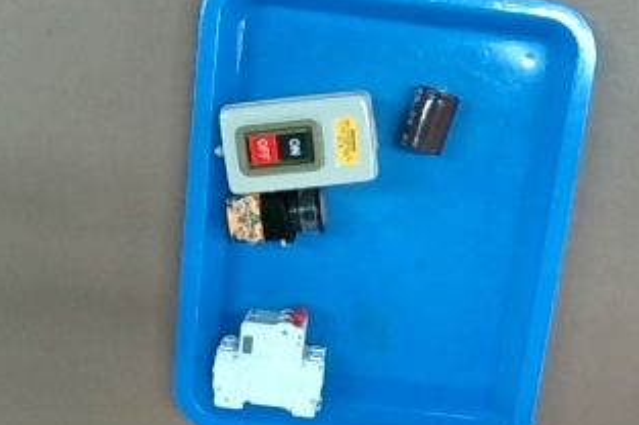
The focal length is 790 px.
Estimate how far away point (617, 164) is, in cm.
56.7
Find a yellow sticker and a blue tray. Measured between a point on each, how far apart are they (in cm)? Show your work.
Yellow sticker: pixel (346, 125), depth ≈ 51.0 cm
Blue tray: pixel (427, 278), depth ≈ 58.7 cm
Gap across the image ≈ 11.6 cm
Depth gap = 58.7 - 51.0 = 7.7 cm
Total distance = √(gap across the image² + depth gap²) = √(11.6² + 7.7²) = 13.9 cm
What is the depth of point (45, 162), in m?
0.57
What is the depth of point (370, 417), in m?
0.60
